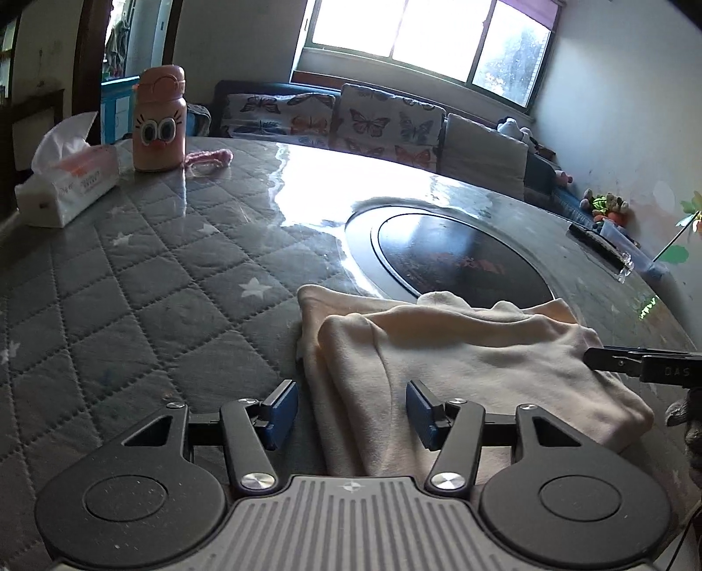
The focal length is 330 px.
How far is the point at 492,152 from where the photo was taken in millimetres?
1727

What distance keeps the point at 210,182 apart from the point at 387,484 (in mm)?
410

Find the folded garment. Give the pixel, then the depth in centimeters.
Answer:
(474, 352), 20.4 centimeters

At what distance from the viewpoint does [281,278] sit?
25.2 cm

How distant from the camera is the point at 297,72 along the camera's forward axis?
1708 mm

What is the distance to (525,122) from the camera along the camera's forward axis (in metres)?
2.372

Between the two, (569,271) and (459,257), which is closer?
(459,257)

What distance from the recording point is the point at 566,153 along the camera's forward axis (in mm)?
1984

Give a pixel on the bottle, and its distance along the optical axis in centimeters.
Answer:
[158, 118], 31.8 centimeters

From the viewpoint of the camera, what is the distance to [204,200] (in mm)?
327

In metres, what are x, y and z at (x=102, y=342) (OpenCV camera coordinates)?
(-0.163, 0.022, 0.163)

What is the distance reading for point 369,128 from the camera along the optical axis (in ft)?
5.278

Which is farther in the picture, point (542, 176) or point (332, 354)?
point (542, 176)

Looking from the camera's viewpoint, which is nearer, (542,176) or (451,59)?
(542,176)

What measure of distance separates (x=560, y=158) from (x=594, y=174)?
44.4cm

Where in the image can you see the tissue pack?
[66,185]

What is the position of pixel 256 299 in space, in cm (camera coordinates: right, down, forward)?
(-7.0, -0.6, 22.8)

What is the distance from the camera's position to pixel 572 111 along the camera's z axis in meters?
1.840

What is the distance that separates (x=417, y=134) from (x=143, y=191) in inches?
66.49

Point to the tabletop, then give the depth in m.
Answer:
(145, 290), 0.207 m

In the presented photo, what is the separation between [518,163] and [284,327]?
7.028 feet
